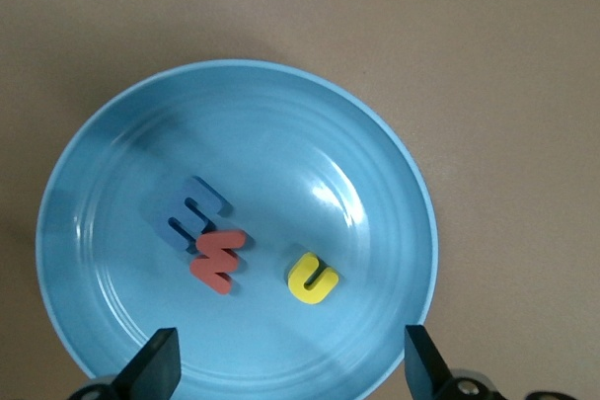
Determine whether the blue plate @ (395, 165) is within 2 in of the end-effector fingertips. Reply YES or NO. NO.
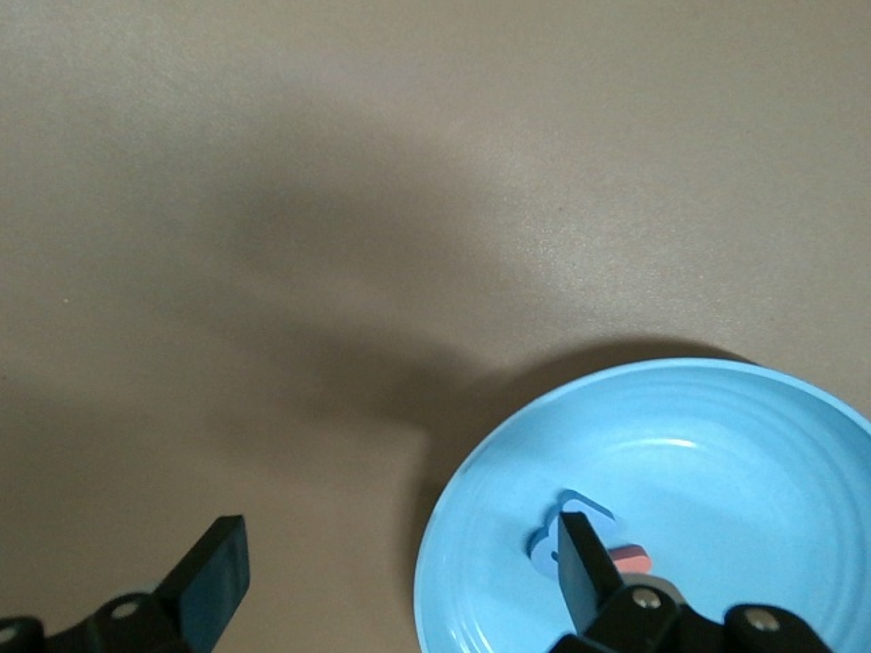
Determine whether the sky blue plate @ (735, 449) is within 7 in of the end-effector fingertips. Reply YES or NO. YES.
